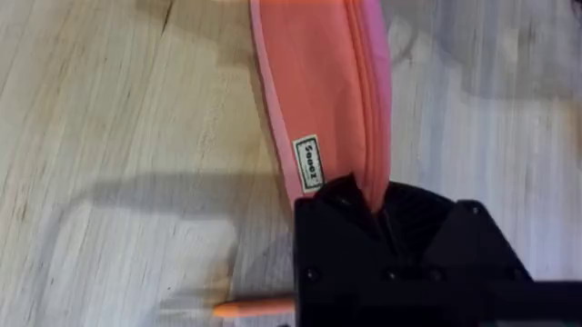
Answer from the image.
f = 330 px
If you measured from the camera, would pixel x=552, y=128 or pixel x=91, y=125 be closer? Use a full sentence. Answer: Between pixel x=91, y=125 and pixel x=552, y=128, the nearer to the camera turns out to be pixel x=91, y=125.
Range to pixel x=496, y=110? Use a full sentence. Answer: The depth of pixel x=496, y=110 is 31.4cm.
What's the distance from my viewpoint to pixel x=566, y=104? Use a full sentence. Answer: The camera is separated from pixel x=566, y=104 by 33.2cm.
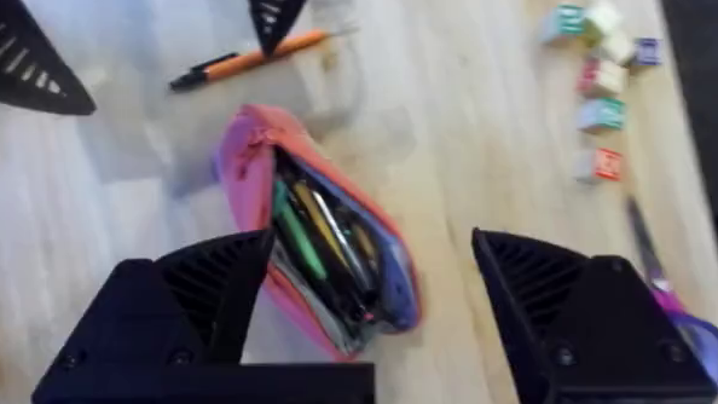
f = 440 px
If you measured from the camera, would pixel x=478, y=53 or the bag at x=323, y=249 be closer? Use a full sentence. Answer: Between the bag at x=323, y=249 and pixel x=478, y=53, the nearer to the camera turns out to be the bag at x=323, y=249.
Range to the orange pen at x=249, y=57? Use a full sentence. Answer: The depth of the orange pen at x=249, y=57 is 39.9cm.
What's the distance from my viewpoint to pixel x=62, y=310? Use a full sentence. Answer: The camera is separated from pixel x=62, y=310 by 36.0cm.
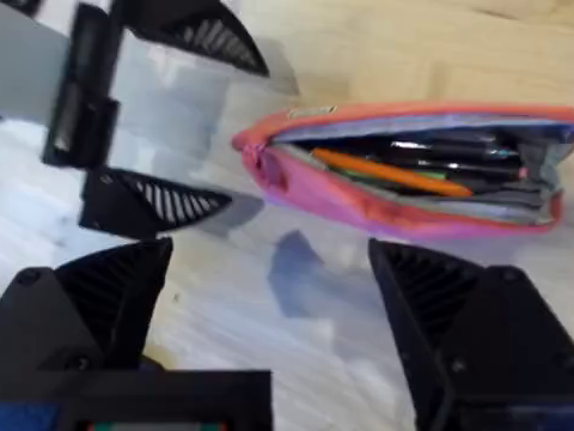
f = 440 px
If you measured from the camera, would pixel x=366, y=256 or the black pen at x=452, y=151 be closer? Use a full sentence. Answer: Between the black pen at x=452, y=151 and pixel x=366, y=256, the nearer to the camera turns out to be the black pen at x=452, y=151.
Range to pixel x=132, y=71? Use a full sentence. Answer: The depth of pixel x=132, y=71 is 42.3cm.
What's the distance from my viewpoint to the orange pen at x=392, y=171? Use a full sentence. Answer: The camera is separated from the orange pen at x=392, y=171 by 30.7cm.
